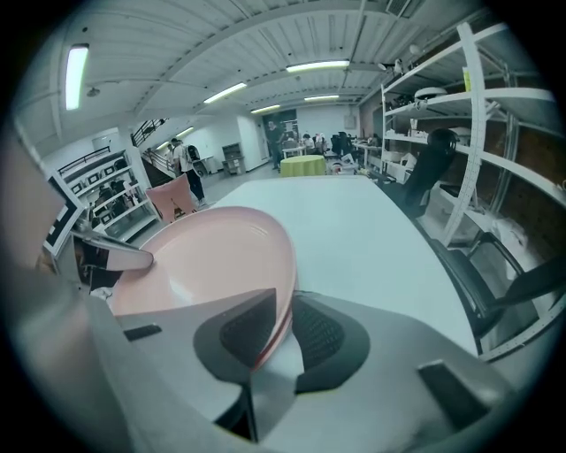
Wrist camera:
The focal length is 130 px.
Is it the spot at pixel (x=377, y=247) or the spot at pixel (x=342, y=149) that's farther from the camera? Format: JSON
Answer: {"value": "spot at pixel (x=342, y=149)"}
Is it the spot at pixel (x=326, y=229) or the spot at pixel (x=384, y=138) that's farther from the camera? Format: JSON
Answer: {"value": "spot at pixel (x=384, y=138)"}
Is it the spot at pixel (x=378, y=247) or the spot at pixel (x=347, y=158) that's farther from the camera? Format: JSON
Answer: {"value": "spot at pixel (x=347, y=158)"}
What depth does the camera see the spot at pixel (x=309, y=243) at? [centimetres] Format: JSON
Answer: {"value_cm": 24.0}
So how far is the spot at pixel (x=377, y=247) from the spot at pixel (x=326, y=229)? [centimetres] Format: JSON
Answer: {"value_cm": 10.2}
